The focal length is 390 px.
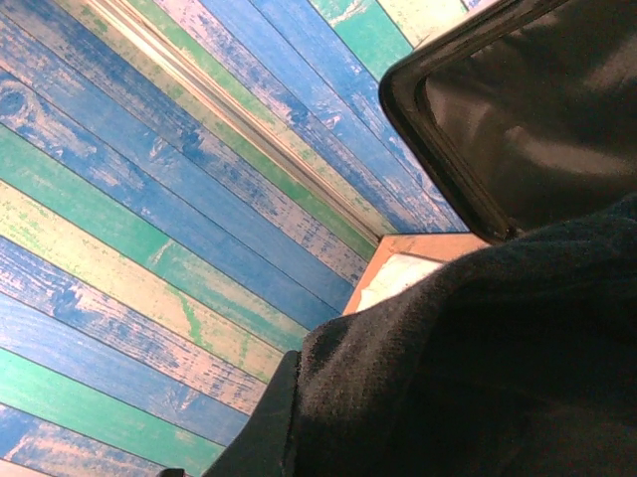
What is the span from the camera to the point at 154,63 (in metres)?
0.81

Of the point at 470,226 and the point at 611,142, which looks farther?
the point at 470,226

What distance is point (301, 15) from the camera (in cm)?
59.3

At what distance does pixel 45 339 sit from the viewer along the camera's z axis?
0.71m

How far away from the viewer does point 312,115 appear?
78.8 cm

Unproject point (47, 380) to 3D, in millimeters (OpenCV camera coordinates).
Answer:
(-504, 267, 716)

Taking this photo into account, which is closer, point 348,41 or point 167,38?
point 348,41

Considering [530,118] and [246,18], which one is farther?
[246,18]

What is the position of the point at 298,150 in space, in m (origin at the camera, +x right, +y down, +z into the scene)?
(-0.049, -0.203, 0.926)

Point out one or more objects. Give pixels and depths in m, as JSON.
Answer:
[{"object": "cloth", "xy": [478, 358], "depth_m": 0.119}]

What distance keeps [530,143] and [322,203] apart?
62.2cm

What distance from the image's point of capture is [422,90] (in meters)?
0.49

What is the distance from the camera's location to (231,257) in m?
0.89

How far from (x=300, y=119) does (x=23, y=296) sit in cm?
62.1

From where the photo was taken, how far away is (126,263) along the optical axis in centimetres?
78.4

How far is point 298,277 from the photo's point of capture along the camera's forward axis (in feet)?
3.21

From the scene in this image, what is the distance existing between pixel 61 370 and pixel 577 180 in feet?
2.91

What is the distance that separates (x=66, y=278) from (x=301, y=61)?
1.944 ft
